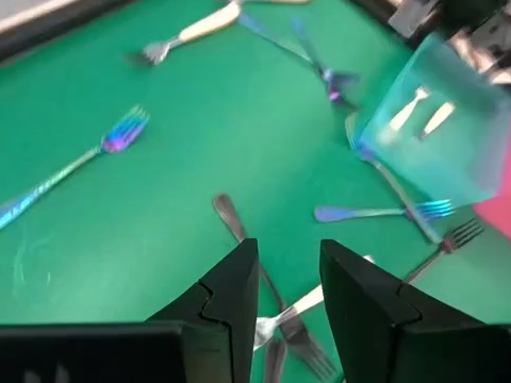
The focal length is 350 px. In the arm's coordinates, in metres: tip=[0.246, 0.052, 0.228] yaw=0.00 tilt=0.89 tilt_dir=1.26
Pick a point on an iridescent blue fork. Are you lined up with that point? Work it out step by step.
Iridescent blue fork: pixel (125, 132)
Where the gripper would land, going straight down: (177, 332)
Gap right in the image ≈ -0.077 m
Gap up in the image ≈ 0.196 m
Image right, in the arm's axes = (cos(yaw), sin(yaw)) = (cos(0.00), sin(0.00)) = (1.000, 0.000)
Image up, in the arm's axes = (-sin(yaw), cos(yaw)) = (0.000, 1.000)
Move = gap right * image right + gap up * image up = -0.077 * (1.000, 0.000) + 0.196 * (0.000, 1.000) = (-0.077, 0.196) m
Goal = tip + move = (0.246, 0.052) + (-0.077, 0.196) = (0.169, 0.248) m
Length of the move = sqrt((-0.077)^2 + 0.196^2) = 0.211 m
Lined up (within 0.02 m)? 0.211 >= 0.02, so no
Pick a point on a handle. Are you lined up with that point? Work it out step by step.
Handle: pixel (4, 213)
Where the gripper would land, going straight down: (177, 332)
Gap right in the image ≈ -0.159 m
Gap up in the image ≈ 0.091 m
Image right, in the arm's axes = (cos(yaw), sin(yaw)) = (cos(0.00), sin(0.00)) = (1.000, 0.000)
Image up, in the arm's axes = (-sin(yaw), cos(yaw)) = (0.000, 1.000)
Move = gap right * image right + gap up * image up = -0.159 * (1.000, 0.000) + 0.091 * (0.000, 1.000) = (-0.159, 0.091) m
Goal = tip + move = (0.246, 0.052) + (-0.159, 0.091) = (0.087, 0.143) m
Length of the move = sqrt((-0.159)^2 + 0.091^2) = 0.183 m
Lined up (within 0.02 m)? 0.183 >= 0.02, so no
